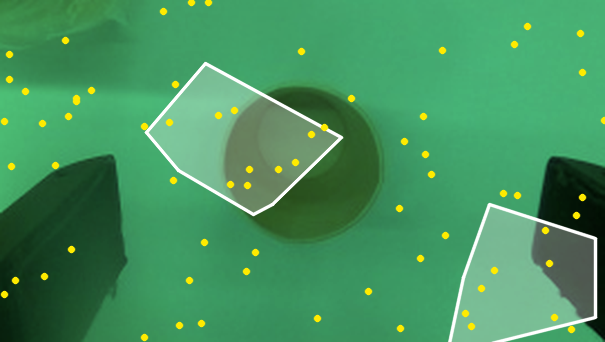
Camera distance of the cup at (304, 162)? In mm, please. 292 mm
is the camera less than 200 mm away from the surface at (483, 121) no
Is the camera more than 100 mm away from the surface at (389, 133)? yes
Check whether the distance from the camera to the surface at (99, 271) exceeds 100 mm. no
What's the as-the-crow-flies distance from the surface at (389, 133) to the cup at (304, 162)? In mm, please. 54 mm
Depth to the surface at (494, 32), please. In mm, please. 279 mm
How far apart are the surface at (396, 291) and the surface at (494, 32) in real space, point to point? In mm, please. 168 mm
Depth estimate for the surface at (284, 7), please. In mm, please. 275 mm
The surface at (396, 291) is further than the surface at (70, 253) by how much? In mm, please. 241 mm
